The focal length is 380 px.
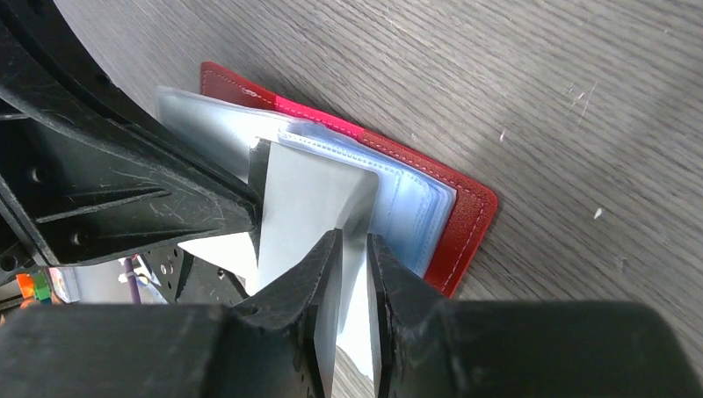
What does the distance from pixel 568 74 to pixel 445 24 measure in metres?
0.042

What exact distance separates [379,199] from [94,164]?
109 millimetres

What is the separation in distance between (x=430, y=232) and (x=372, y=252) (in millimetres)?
28

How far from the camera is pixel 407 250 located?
145mm

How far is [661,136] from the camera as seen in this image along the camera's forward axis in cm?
9.1

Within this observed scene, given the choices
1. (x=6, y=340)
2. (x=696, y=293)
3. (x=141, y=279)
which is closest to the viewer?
(x=6, y=340)

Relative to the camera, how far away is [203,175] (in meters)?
0.154

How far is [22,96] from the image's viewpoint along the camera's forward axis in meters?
0.123

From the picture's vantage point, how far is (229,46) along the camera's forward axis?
0.669 ft

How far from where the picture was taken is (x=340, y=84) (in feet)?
0.514

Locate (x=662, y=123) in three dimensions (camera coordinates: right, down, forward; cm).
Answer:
(7.6, -1.8, 9.0)

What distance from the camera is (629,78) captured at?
0.303ft

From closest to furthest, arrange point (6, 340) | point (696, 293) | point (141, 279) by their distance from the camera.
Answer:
1. point (6, 340)
2. point (696, 293)
3. point (141, 279)

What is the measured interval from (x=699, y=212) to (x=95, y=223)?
0.667 ft

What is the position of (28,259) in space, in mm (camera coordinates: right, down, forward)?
(-129, 24, 152)

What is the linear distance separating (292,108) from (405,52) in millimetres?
60

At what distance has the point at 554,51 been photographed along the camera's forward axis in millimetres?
102

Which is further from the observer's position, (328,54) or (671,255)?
(328,54)

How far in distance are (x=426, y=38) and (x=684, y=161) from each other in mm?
81

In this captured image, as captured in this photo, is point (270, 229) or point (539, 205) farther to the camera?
point (270, 229)

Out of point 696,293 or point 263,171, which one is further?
point 263,171

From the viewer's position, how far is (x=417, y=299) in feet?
0.269

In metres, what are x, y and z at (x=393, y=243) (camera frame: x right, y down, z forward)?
(0.016, 0.017, 0.148)
